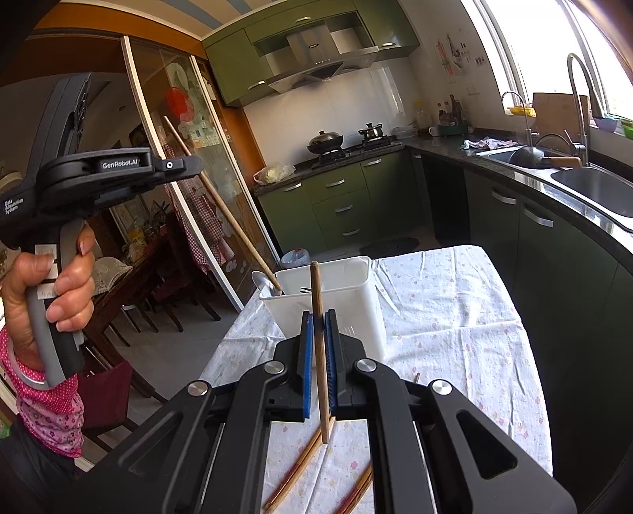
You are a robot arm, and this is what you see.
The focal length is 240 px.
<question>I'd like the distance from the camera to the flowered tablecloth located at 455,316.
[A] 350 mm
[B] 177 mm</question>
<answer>A</answer>
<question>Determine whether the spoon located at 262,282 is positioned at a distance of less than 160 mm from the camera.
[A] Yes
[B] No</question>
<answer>B</answer>
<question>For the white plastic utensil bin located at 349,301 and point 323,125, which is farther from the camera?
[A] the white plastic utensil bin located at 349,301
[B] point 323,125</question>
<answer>B</answer>
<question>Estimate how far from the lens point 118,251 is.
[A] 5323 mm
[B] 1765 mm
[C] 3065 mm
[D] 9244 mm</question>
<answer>C</answer>
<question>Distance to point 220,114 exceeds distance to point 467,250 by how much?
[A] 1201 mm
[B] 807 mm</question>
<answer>A</answer>
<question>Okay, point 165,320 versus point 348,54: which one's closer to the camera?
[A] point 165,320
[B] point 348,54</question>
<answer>B</answer>
